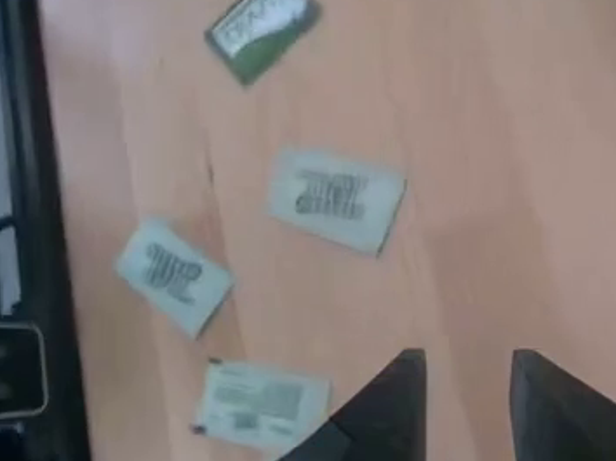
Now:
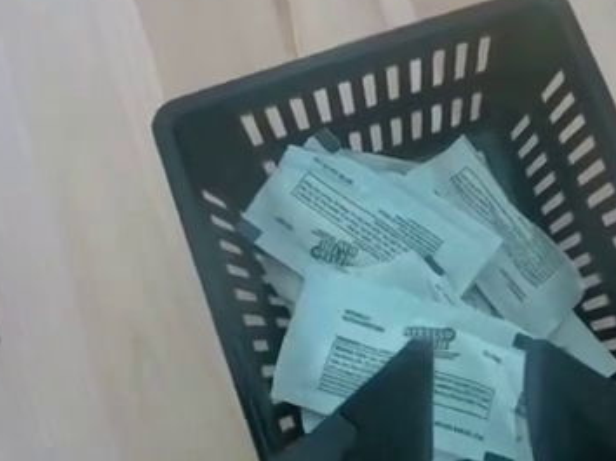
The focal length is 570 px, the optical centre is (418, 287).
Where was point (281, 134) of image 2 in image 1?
out of view
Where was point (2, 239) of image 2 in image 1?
out of view
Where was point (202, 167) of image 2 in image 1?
out of view
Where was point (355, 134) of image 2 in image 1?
out of view
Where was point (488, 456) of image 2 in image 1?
out of view
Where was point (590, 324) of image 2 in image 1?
out of view
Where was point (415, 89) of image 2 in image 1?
out of view
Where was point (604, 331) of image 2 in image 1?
out of view
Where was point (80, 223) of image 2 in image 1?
out of view
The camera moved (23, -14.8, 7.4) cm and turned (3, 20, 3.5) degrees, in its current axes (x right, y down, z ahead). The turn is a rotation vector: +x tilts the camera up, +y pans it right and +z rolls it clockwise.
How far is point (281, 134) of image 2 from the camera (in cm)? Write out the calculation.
Match in image 1: out of view, so can't triangulate
Depth by eye ~ 16.2 cm
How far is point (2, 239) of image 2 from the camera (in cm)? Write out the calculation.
Match in image 1: out of view, so can't triangulate
Depth by eye ~ 18.6 cm
